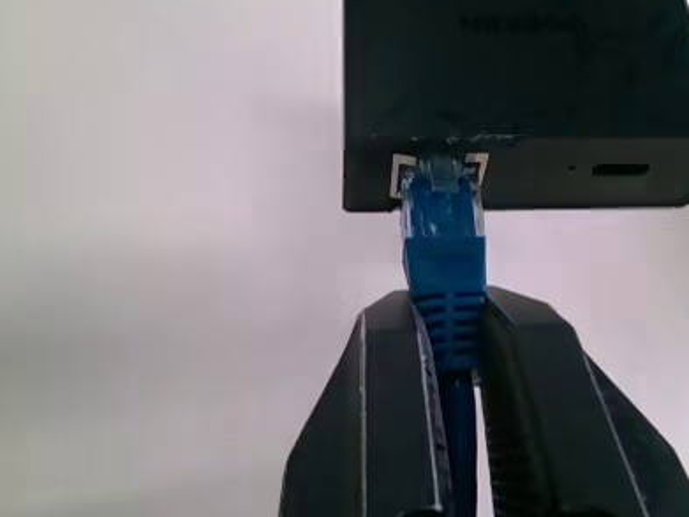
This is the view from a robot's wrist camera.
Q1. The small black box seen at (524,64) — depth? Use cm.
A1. Approximately 10.5 centimeters.

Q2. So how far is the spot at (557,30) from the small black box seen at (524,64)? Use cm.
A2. Approximately 0.8 centimeters.

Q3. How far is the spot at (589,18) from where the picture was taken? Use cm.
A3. Approximately 10.8 centimeters.

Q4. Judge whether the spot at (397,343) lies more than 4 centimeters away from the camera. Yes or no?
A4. Yes.

